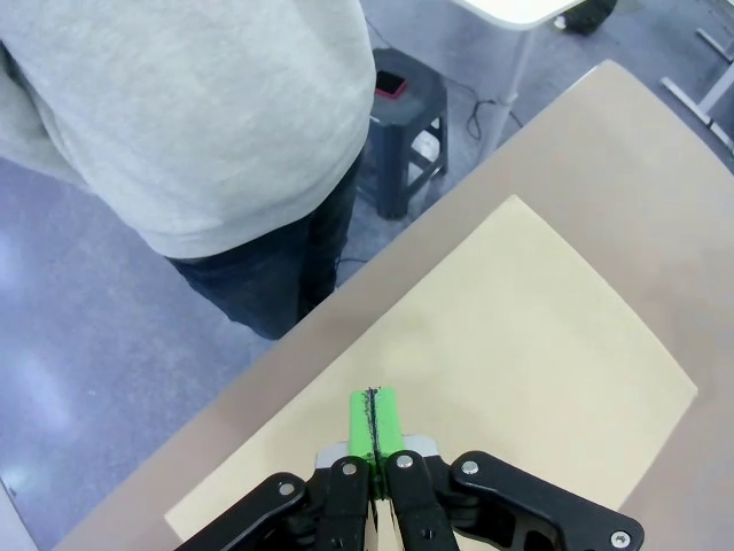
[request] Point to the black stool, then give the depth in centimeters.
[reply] (405, 109), 101.5 centimetres
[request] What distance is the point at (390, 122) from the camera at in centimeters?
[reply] Approx. 100.2 centimetres.
